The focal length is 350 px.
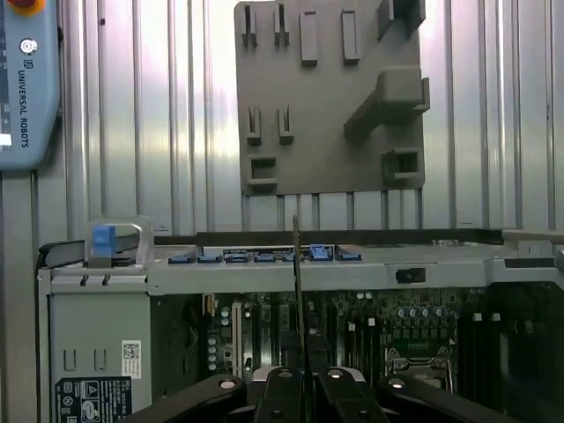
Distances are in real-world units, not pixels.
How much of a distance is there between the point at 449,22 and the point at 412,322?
34.6 centimetres

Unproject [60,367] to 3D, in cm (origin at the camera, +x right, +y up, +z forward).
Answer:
(-14.5, -10.0, 22.7)

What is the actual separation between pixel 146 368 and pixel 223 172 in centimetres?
22.4

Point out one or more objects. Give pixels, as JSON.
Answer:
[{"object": "ram", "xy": [296, 281]}]

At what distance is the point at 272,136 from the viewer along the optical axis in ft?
1.27

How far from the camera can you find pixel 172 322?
0.28 meters

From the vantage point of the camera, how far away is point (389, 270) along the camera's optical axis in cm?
22.9

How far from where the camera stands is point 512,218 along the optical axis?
401 millimetres

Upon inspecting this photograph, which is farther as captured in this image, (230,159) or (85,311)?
(230,159)

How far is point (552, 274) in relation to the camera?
0.25 m

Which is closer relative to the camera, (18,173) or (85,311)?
(85,311)

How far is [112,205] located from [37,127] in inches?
4.20

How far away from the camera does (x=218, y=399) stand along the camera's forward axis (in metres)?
0.10

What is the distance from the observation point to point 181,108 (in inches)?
15.49

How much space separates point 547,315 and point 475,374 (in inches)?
4.33

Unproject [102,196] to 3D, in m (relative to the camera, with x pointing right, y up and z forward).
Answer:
(-0.200, 0.023, 0.391)

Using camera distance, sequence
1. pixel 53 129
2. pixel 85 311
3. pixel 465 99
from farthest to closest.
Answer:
pixel 465 99 → pixel 53 129 → pixel 85 311

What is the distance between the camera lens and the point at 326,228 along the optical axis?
1.302 ft
